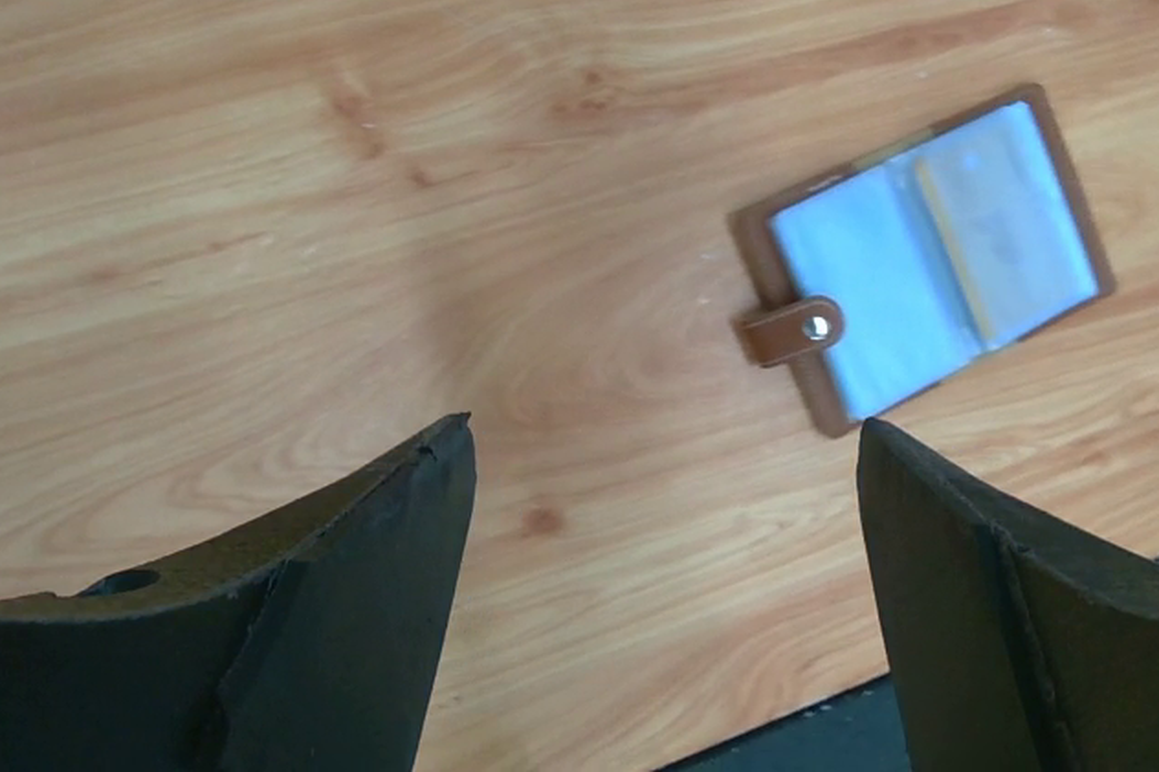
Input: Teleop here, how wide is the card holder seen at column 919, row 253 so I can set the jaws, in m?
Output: Approx. 0.100 m.
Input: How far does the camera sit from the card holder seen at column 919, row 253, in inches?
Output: Approx. 13.3 in.
